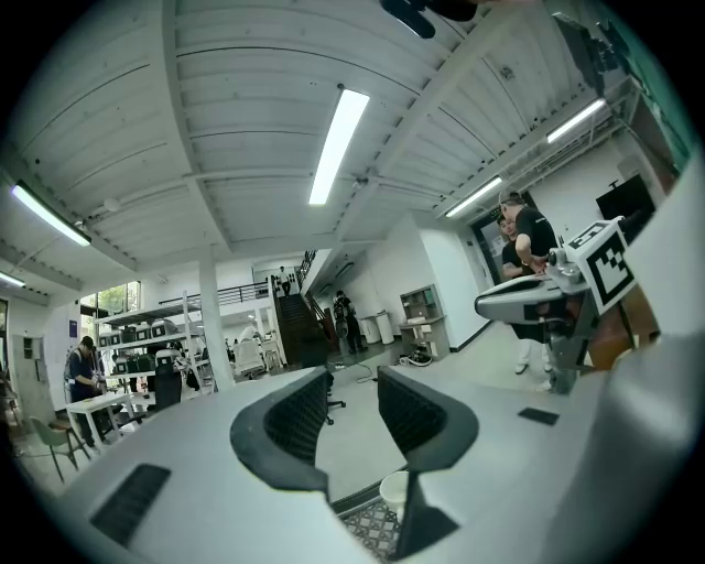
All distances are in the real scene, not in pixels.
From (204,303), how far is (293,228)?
1938mm

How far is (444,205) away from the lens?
298.2 cm

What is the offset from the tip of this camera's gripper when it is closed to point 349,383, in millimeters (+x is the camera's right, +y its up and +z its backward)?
(-13, -1675, -2580)

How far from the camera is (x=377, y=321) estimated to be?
3.946 m

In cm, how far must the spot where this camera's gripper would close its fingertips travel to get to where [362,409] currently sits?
225.2

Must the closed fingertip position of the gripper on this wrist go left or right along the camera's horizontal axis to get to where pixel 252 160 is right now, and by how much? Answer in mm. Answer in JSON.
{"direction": "left", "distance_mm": 1001}

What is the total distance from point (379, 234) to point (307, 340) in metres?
2.754

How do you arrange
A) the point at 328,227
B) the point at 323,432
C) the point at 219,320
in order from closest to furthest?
the point at 323,432
the point at 219,320
the point at 328,227

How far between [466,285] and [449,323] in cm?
104.2

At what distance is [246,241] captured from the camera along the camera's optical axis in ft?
8.666

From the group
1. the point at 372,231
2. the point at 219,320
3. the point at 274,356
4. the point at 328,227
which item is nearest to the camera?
the point at 219,320

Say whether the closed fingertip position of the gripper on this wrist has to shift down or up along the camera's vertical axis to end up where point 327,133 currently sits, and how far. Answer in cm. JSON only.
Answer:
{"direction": "up", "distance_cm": 118.4}

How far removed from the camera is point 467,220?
3.717 metres

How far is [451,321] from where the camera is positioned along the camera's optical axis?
2681mm

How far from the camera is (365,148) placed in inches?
61.19

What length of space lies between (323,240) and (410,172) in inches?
77.54

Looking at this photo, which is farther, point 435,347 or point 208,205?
point 435,347

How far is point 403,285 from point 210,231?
3743 millimetres

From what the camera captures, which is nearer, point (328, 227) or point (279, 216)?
point (279, 216)

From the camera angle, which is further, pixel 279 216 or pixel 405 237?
pixel 405 237

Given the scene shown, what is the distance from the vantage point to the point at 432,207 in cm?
316.9

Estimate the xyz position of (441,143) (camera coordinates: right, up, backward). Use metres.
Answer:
(1.158, 1.814, -1.577)

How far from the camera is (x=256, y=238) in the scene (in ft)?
8.872

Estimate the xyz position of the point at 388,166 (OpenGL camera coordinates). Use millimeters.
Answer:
(447, 1395, -1679)

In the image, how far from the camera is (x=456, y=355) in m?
2.451

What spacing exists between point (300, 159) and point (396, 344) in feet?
12.118

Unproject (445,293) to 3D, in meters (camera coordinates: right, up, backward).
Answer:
(1.744, -0.139, -2.798)
